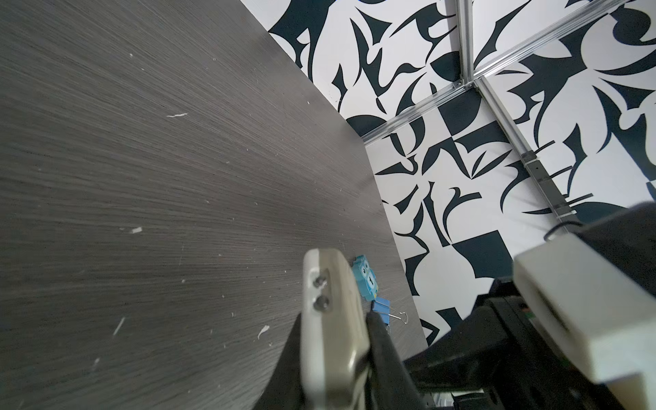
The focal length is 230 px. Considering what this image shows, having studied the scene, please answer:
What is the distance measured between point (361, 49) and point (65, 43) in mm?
599

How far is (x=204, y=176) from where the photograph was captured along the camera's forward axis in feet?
0.745

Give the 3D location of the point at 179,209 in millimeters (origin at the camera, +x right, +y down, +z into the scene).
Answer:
(-133, 11, 194)

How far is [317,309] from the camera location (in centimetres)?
6.8

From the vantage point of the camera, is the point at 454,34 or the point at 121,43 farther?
the point at 454,34

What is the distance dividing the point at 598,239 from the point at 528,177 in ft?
2.530

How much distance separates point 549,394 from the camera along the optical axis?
0.348 ft

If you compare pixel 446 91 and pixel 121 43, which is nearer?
pixel 121 43

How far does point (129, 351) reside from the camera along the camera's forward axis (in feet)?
0.453

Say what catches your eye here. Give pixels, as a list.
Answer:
- remote (330, 284)
- blue binder clip (382, 309)

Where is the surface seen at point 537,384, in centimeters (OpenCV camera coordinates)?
(9.9, 8.7, 11.3)

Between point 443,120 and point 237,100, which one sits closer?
point 237,100

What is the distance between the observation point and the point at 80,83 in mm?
166

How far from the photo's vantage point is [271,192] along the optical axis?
30.6 cm

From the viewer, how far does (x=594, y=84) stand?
650mm

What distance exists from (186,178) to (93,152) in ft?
0.201

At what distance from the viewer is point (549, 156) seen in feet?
2.172

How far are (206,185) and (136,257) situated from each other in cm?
8.4
